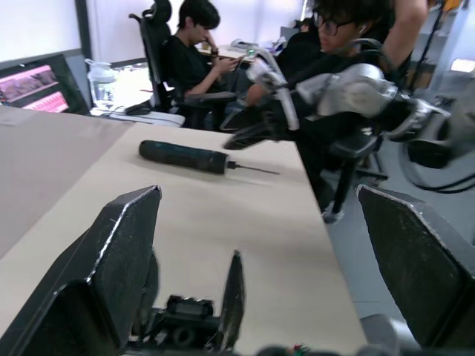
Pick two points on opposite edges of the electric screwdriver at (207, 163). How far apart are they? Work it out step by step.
Real span ≈ 3.8 cm
Edge pixels: (206, 171), (210, 151)
Apparent span = √((210 − 206)² + (171 − 151)²) = 20 px
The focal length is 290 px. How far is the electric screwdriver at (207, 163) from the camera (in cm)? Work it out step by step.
Distance = focal length × real span ÷ apparent span = 290 × 3.8 ÷ 20 = 55.1 cm
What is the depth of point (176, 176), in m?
0.507
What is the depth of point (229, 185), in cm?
50.3
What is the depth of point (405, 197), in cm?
7.8
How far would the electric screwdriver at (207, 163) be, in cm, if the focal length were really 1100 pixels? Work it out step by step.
Distance = focal length × real span ÷ apparent span = 1100 × 3.8 ÷ 20 = 209.0 cm
